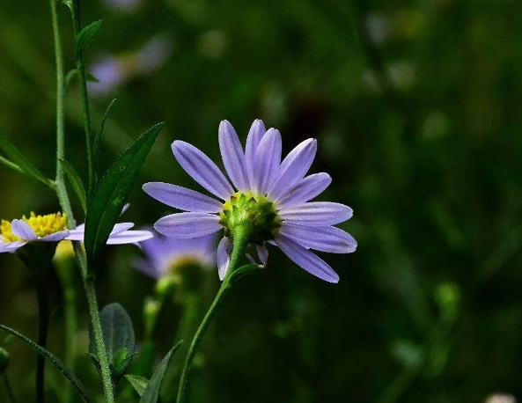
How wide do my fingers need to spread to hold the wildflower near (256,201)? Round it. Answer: 3 cm
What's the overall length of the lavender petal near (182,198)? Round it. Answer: 1 cm
